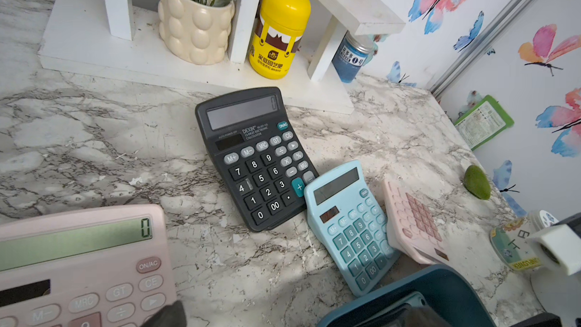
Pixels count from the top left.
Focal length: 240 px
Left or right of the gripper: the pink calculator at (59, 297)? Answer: Left.
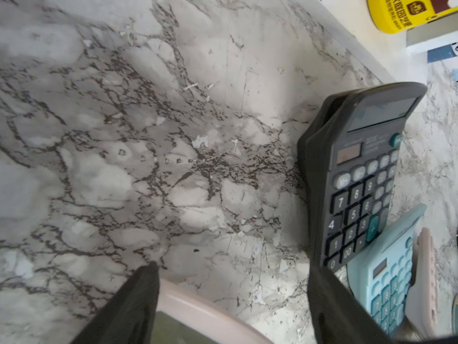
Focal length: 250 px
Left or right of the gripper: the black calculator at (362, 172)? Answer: Right.
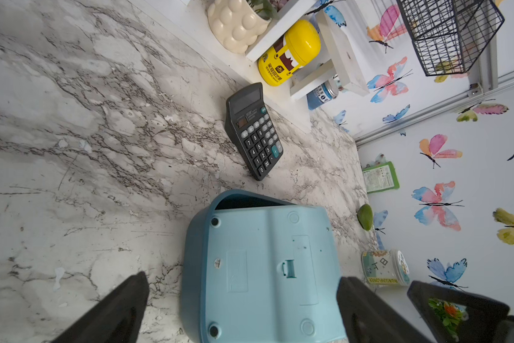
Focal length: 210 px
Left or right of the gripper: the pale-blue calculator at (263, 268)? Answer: Right.
